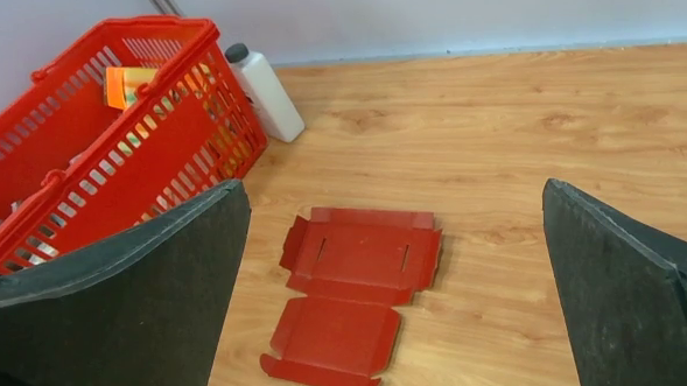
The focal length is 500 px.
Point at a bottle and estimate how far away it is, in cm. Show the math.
Position in the image: (281, 120)
Edge pixels: (236, 44), (292, 139)
Size in the image = sqrt((292 - 236)^2 + (139 - 44)^2) = 110 px
True size ≈ 18.2 cm
Depth = focal length * true size / size in the image = 500 * 18.2 / 110 = 82.7 cm
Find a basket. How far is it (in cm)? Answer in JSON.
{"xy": [120, 163], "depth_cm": 63.1}
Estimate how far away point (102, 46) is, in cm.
86.6
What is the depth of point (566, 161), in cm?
63.8
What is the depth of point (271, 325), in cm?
61.9
